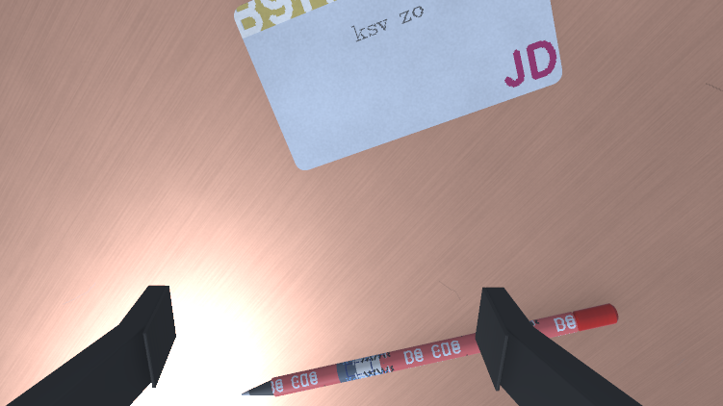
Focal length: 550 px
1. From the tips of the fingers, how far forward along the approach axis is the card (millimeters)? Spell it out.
forty-eight millimetres
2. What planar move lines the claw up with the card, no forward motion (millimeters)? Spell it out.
right: nineteen millimetres; up: fifty-six millimetres
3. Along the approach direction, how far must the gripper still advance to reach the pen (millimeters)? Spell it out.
forty-five millimetres
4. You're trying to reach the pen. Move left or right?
right
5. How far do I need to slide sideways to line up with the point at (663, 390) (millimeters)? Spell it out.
right: one hundred thirty-seven millimetres
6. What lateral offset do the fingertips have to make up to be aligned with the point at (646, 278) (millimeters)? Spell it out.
right: one hundred sixteen millimetres
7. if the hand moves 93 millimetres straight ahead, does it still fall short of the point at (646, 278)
nope
